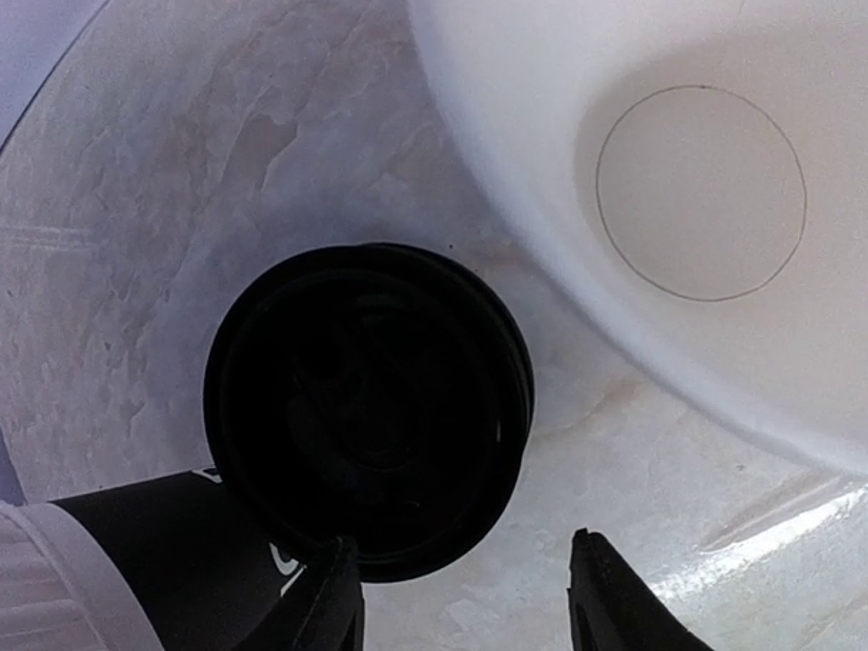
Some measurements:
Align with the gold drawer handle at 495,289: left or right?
Gold drawer handle not visible.
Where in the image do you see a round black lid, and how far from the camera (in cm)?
369,410, 14.3 centimeters
